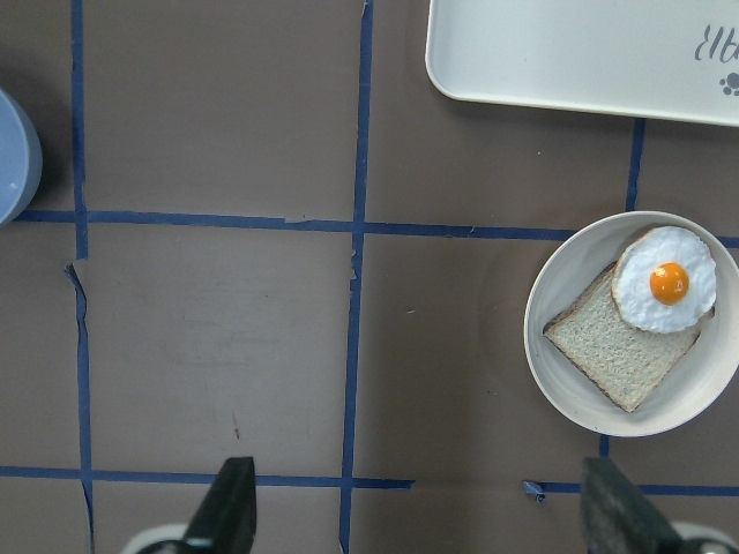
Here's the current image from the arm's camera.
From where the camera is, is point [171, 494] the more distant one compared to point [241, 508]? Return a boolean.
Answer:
True
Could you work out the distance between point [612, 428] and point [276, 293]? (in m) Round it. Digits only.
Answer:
0.33
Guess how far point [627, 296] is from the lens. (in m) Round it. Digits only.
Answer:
0.46
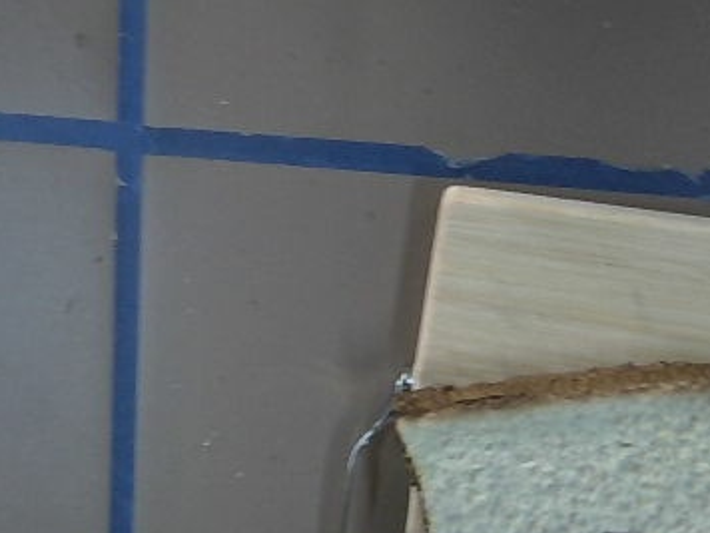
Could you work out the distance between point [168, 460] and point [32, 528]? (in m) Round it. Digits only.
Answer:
0.07
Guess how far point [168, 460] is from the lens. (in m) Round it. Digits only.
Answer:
0.34
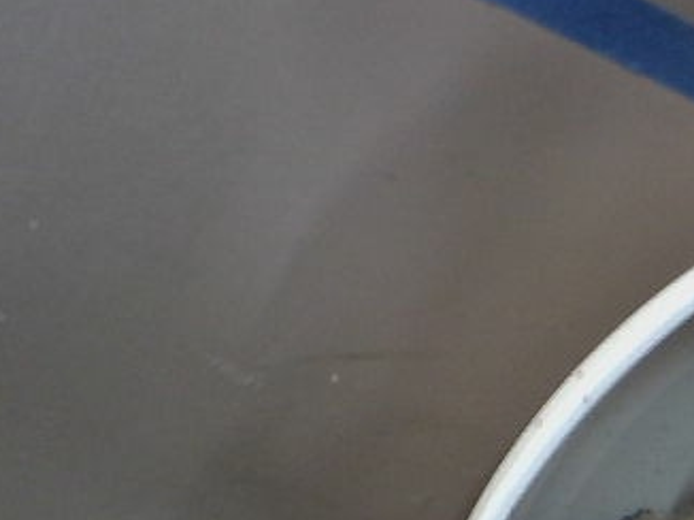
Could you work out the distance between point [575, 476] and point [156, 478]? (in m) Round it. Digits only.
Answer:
0.07
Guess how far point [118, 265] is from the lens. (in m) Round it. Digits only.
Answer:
0.15
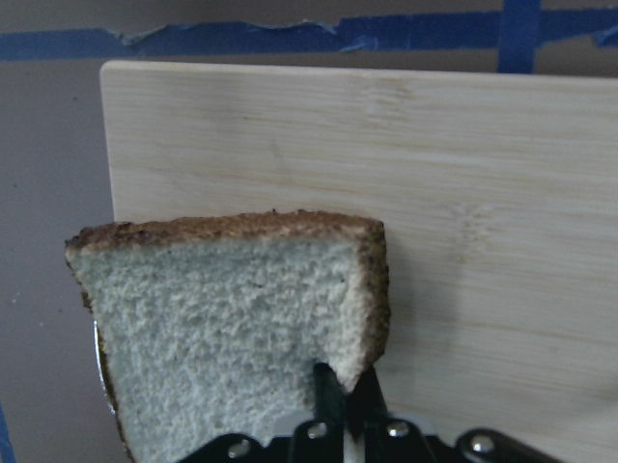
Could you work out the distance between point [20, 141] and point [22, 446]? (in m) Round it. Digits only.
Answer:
0.18
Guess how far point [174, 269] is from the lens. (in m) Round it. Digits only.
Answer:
0.16
